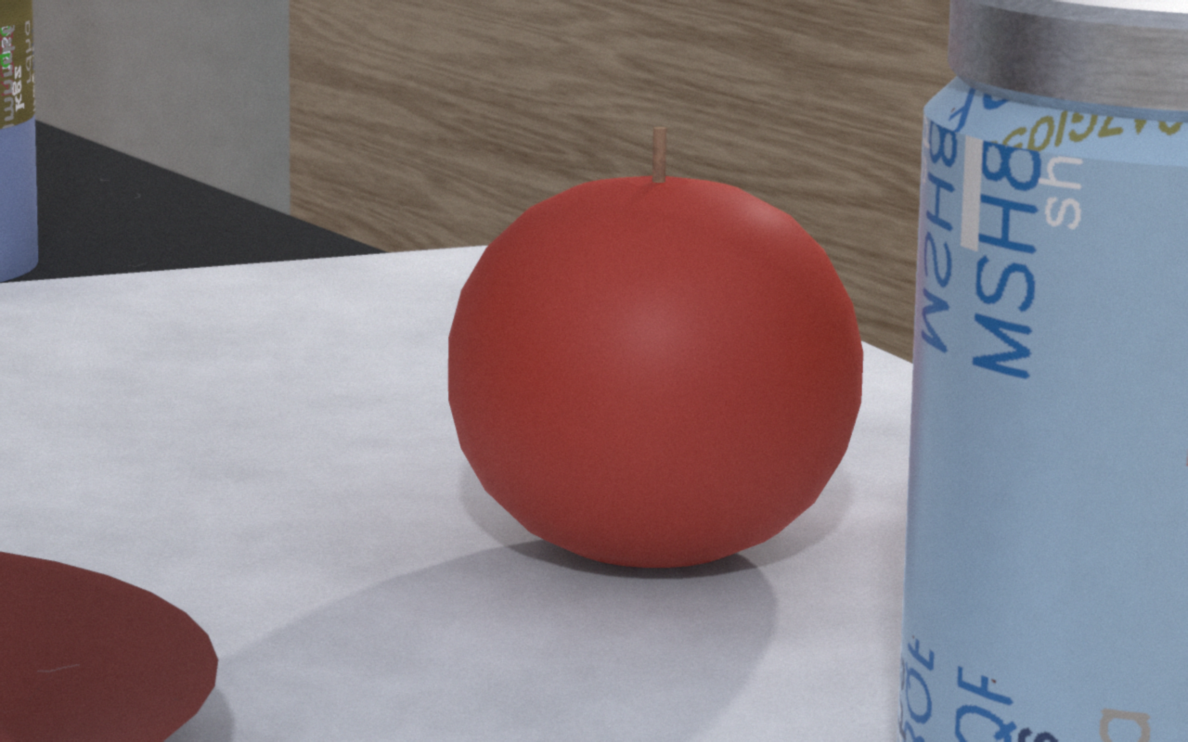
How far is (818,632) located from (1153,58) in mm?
178

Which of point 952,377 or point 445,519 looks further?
point 445,519

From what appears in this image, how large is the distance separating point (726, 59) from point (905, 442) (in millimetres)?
651

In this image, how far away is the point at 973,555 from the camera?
47.5 centimetres

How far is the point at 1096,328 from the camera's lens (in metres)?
0.454

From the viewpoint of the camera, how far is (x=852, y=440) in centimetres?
72.4

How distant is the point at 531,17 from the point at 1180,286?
3.443 feet

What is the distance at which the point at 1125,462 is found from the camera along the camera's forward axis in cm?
45.6

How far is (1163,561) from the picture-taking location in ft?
1.502

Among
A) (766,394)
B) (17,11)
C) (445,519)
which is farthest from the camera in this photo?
(17,11)

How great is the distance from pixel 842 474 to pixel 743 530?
0.294 feet

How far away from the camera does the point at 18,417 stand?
730 millimetres

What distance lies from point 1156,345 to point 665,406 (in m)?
0.156

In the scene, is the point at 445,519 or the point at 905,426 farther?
the point at 905,426

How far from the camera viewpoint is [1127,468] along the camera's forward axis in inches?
17.96

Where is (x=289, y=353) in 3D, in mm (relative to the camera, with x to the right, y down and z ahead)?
(-73, -4, 791)

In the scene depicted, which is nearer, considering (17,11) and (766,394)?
(766,394)

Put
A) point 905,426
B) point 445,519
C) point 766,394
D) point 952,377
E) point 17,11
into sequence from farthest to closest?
point 17,11 > point 905,426 > point 445,519 > point 766,394 > point 952,377

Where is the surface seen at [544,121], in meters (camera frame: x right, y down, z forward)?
(-0.022, -0.111, 1.483)

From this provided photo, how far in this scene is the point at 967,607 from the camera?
477mm

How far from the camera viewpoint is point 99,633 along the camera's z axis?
544 millimetres

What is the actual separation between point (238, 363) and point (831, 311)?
21.2 cm

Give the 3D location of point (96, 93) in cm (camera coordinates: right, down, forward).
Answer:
(-52.3, -29.2, 348.1)
